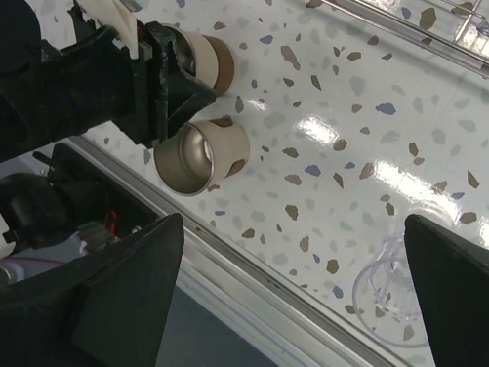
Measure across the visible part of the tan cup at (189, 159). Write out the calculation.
Real size ≈ 10.4 cm
Edges: (160, 176), (244, 130)
Apparent size = √((244 - 160)² + (176 - 130)²) = 96 px
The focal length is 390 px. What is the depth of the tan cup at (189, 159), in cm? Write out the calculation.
Distance = focal length · real size / apparent size = 390 · 10.4 / 96 = 42.2 cm
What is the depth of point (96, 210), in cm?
52.0
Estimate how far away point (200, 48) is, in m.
0.369
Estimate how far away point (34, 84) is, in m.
0.205
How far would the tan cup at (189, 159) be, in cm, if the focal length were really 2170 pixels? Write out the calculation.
Distance = focal length · real size / apparent size = 2170 · 10.4 / 96 = 235.1 cm
